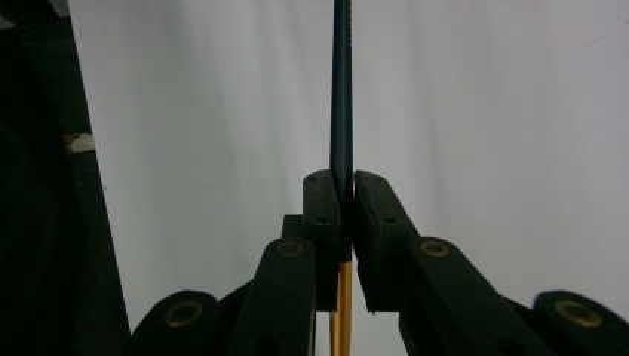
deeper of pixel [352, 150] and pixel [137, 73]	pixel [137, 73]
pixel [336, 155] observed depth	9.0 centimetres
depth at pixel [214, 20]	22.4 centimetres
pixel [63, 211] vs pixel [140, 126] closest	pixel [140, 126]
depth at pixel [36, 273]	25.1 centimetres
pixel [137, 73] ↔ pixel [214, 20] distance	6.5 centimetres
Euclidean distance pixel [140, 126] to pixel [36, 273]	15.1 centimetres
